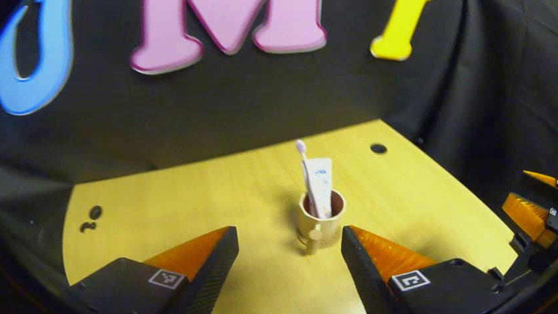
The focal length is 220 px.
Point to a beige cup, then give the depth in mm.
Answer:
(327, 224), 303 mm

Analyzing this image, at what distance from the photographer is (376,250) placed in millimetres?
100

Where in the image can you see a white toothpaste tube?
[321,184]

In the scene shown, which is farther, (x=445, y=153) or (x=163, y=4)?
(x=445, y=153)

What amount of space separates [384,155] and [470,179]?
20.12 inches

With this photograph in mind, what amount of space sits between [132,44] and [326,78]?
41.5 cm

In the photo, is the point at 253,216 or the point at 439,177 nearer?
the point at 253,216

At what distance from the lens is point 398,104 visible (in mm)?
655

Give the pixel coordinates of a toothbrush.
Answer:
[301, 149]

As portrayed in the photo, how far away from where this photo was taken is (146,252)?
0.340 meters

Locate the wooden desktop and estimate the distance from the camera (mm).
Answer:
[214,192], 490 mm

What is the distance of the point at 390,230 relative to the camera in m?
0.383

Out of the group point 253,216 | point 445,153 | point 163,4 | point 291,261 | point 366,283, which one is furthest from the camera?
point 445,153

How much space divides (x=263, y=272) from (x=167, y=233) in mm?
222

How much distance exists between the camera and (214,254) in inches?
4.05

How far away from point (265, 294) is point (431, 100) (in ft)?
3.140

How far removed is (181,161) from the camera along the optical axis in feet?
1.730

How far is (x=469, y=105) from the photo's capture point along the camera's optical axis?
53.1 cm

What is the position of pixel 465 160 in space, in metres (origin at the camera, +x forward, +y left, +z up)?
(0.626, -0.766, -0.042)

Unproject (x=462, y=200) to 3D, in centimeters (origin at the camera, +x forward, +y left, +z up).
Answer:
(40.6, -49.2, -15.2)

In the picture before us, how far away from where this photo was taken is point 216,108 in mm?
417
